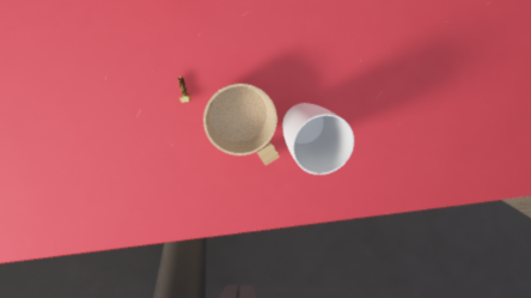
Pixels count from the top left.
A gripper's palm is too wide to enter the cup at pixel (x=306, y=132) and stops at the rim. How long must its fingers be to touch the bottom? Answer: 7 cm
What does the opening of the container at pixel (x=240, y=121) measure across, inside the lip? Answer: 6 cm
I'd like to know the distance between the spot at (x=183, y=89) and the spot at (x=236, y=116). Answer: 6 cm
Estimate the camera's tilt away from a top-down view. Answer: 22°
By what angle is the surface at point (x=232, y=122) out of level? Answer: 0°
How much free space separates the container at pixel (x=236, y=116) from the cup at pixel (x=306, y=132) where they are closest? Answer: 1 cm
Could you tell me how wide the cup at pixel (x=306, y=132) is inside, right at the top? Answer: 5 cm
